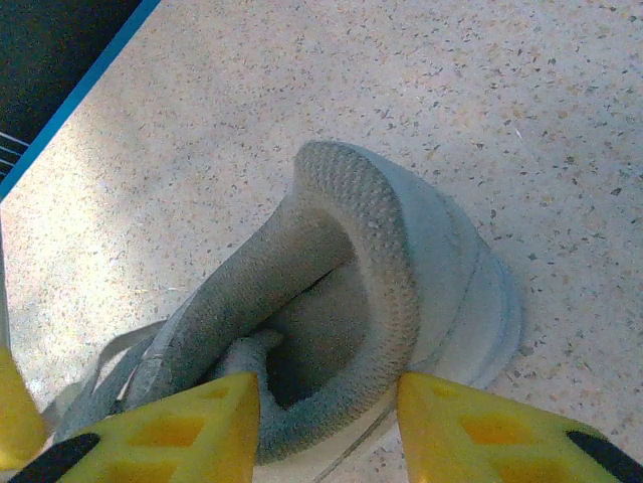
Depth of the heel collar at (372, 253) from the viewer, in inches?
=> 3.0
How far is pixel (518, 36) from where the picture was taken, in inches?
=> 7.7
How much more distant than pixel (478, 72) is pixel (102, 23), in inches?
=> 9.9
Let me check the distance from pixel (175, 181) to the heel collar at (372, 253). In inches, please.
=> 10.5
From the camera's point of view, is pixel (550, 404) or pixel (99, 278) farther away?
=> pixel (99, 278)
